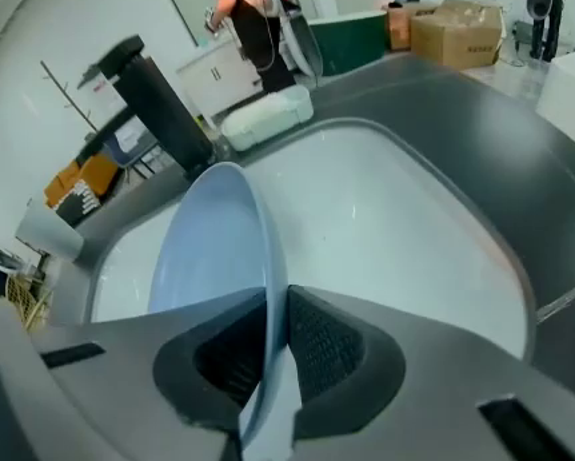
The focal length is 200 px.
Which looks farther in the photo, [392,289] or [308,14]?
[308,14]

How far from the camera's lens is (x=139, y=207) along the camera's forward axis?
280 mm

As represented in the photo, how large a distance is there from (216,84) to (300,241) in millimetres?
2169

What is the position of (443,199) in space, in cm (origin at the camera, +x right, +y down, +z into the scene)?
(13.4, -2.1, 14.7)

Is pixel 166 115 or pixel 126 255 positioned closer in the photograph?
pixel 166 115

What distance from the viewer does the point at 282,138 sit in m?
0.239

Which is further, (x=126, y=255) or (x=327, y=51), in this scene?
(x=327, y=51)

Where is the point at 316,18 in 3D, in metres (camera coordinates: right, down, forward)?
(0.361, -2.500, 1.585)

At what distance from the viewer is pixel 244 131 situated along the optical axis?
231 millimetres

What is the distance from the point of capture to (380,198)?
17.5cm

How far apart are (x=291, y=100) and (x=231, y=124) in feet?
0.278

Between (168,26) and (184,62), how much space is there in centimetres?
65.0

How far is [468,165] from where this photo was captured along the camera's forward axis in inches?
5.63

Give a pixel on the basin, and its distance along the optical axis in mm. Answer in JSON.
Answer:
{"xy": [394, 227], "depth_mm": 160}

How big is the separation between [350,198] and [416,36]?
97.89 inches

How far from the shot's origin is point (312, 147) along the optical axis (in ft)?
0.742

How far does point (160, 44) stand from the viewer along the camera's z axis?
4.619 feet

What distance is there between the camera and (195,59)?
54.22 inches

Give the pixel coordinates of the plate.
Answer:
(211,254)
